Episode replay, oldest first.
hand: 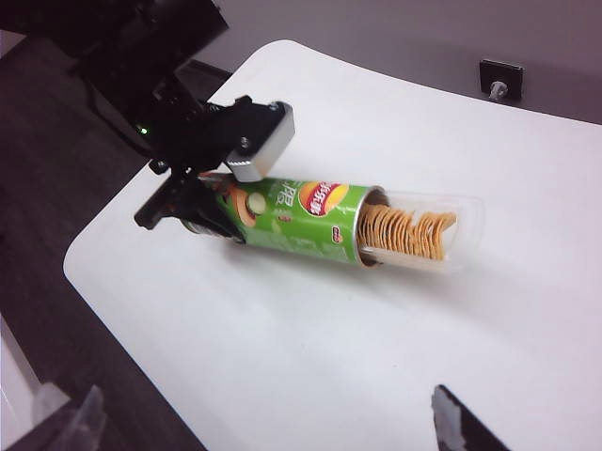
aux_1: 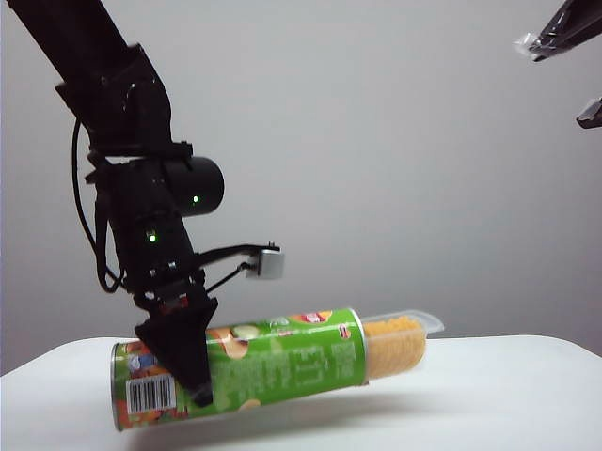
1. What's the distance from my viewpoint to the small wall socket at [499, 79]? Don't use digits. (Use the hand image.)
ninety centimetres
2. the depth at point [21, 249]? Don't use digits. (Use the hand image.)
one hundred seventy-six centimetres
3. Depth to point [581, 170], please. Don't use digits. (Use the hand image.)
thirty-nine centimetres
